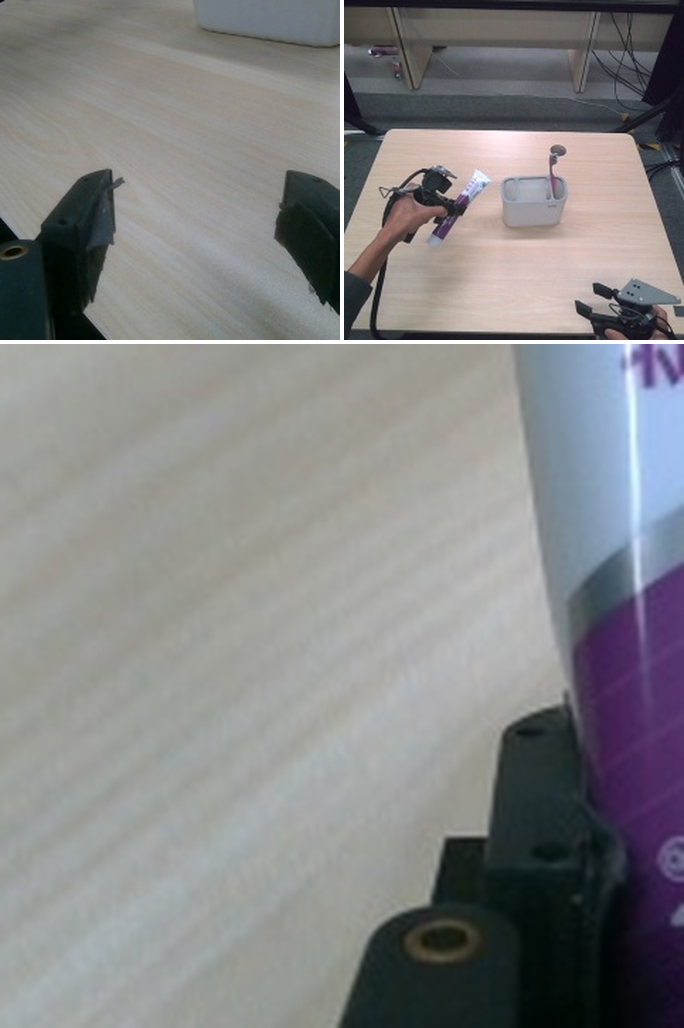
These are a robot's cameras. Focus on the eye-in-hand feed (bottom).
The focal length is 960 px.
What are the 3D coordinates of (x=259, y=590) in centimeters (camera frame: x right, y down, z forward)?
(-1.5, -1.9, 20.3)

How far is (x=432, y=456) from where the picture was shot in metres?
0.210

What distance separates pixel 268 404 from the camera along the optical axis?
0.710ft

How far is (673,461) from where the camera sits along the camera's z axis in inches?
3.05

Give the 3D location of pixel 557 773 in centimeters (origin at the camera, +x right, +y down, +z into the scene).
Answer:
(2.0, 0.8, 9.0)

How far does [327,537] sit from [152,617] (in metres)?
0.037

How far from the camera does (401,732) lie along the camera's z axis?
191mm

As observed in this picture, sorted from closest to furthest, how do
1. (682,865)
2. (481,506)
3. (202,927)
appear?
1. (682,865)
2. (202,927)
3. (481,506)

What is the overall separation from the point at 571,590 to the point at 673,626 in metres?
0.010

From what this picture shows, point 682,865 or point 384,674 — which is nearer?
point 682,865

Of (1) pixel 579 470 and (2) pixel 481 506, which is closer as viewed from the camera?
(1) pixel 579 470

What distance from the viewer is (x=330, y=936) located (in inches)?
7.07

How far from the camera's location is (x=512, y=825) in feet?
0.265

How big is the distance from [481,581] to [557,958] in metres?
0.133

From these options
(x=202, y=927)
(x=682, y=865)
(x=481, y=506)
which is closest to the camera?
(x=682, y=865)

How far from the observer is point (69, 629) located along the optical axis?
0.666 feet

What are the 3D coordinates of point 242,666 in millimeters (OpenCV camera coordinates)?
(-18, -4, 198)

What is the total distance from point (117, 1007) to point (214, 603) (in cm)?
7.7

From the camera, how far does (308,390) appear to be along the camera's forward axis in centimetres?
21.7

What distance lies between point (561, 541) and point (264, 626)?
120 mm

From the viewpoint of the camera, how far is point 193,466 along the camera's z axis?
0.213 meters

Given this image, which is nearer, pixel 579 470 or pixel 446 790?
pixel 579 470
